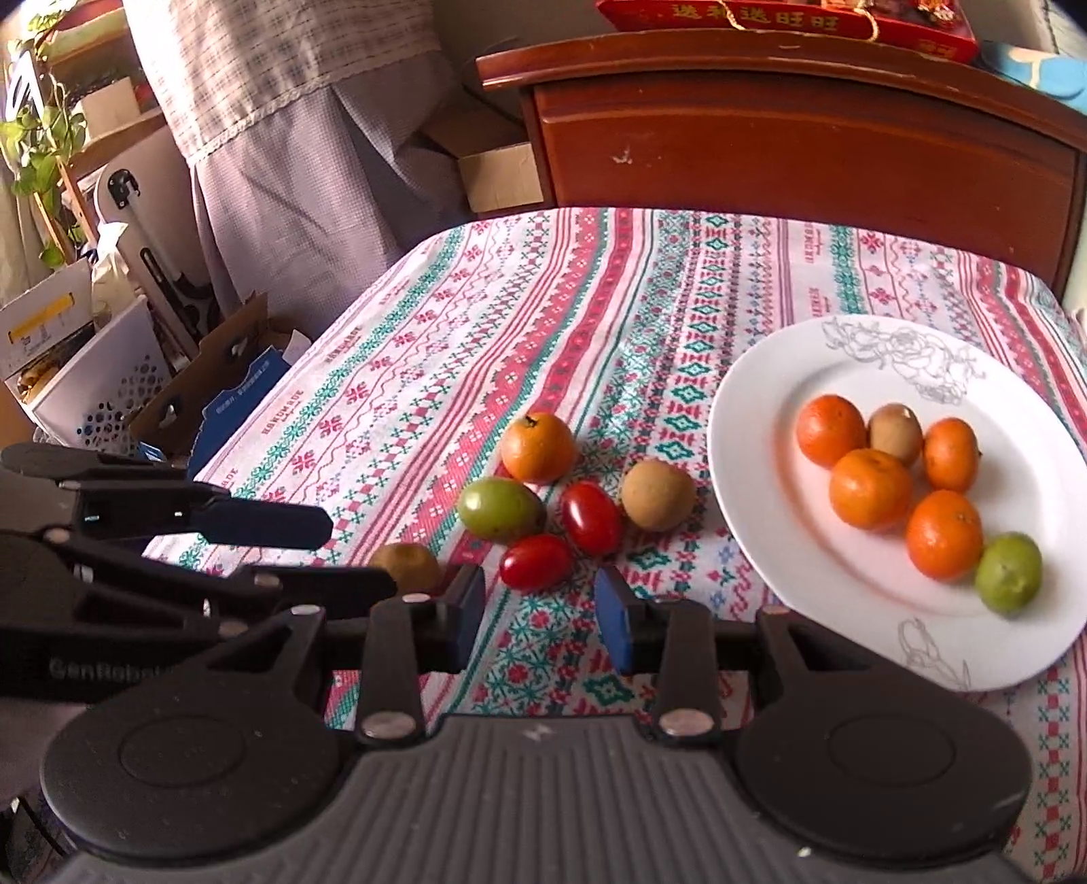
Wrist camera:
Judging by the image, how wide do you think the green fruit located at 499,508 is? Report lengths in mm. 26 millimeters
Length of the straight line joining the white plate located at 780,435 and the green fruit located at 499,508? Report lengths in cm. 12.7 centimeters
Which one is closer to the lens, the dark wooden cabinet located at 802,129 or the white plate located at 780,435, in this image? the white plate
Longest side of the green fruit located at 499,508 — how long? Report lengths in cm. 3.6 centimeters
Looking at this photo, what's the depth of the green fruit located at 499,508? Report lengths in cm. 19.5 centimeters
